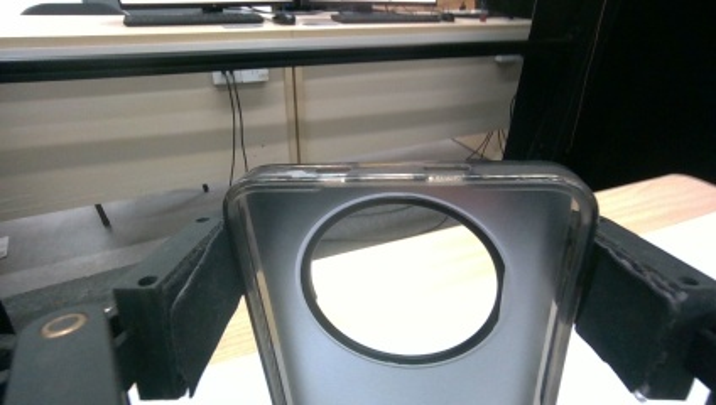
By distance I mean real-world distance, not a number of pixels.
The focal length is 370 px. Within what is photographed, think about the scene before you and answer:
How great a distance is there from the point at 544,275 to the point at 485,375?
0.099 feet

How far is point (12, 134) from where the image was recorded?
0.986 m

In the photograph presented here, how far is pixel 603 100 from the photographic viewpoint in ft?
4.319

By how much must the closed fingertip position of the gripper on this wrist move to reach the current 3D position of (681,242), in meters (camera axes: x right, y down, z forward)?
(0.319, 0.033, 0.256)

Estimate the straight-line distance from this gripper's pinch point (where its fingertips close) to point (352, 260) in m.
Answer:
0.231

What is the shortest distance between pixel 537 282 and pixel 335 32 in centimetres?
131.7

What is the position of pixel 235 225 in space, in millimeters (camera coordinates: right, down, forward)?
(-27, 5, 80)

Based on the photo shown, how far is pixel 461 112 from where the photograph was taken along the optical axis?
5.612 ft

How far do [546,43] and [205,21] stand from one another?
1125 mm

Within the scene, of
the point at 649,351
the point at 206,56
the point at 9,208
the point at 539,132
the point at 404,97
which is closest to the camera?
the point at 649,351

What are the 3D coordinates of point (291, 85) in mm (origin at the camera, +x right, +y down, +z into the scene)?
(-237, -413, 1288)

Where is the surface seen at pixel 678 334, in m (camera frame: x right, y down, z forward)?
(0.052, 0.021, 0.059)

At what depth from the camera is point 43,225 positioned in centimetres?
154.0

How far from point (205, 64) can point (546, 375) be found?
2.815 ft

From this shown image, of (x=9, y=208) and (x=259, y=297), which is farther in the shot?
(x=9, y=208)

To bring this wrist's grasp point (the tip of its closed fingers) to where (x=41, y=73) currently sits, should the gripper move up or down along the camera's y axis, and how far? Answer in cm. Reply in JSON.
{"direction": "up", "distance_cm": 24.4}

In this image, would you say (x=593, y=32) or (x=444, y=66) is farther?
(x=444, y=66)

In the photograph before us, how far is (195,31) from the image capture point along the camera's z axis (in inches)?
43.08

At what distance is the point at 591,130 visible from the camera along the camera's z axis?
138.4 cm

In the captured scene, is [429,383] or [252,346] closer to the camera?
[429,383]

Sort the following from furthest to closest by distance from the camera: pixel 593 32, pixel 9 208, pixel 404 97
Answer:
pixel 404 97 → pixel 593 32 → pixel 9 208

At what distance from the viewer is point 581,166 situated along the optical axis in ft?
4.889

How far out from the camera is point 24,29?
97.1 centimetres

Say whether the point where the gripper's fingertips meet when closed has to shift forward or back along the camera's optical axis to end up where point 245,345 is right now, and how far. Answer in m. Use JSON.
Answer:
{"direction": "forward", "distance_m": 0.143}

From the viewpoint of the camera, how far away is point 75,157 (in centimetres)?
107.7

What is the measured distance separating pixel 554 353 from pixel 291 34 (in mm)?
1269

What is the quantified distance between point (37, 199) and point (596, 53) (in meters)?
1.816
